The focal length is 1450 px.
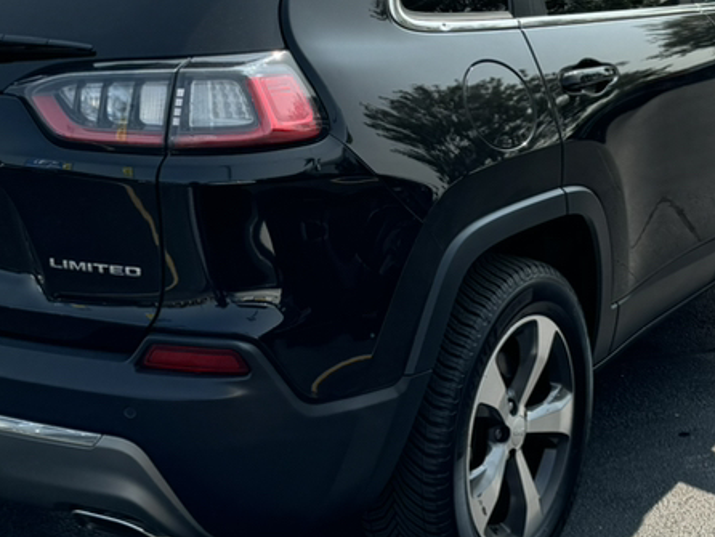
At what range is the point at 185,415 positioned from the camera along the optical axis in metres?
2.65

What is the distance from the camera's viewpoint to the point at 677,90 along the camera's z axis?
383cm

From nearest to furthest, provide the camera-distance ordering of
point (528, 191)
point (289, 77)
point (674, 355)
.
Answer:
point (289, 77)
point (528, 191)
point (674, 355)

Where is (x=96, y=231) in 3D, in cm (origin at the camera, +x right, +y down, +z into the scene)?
(-48, -7, 268)

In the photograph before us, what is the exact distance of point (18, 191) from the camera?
2.73 m

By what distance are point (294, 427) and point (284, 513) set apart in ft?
0.62

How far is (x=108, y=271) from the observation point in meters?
2.69

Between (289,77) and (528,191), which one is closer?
(289,77)

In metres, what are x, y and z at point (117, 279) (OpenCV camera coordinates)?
(-0.45, 0.02, 2.69)

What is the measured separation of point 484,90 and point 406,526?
0.94 m

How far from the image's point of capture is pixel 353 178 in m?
2.75

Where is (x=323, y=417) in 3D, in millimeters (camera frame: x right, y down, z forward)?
(-66, 282, 2770)

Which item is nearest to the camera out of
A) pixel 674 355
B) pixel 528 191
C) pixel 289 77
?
pixel 289 77

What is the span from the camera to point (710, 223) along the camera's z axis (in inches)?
166

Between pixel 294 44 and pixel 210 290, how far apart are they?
496 mm

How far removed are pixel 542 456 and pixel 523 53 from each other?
0.98m

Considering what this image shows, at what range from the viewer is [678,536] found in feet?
12.2

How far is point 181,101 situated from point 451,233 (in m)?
0.65

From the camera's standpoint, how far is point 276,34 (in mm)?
2723

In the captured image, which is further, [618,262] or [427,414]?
[618,262]

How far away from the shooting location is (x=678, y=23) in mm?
3907

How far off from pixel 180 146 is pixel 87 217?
23 centimetres
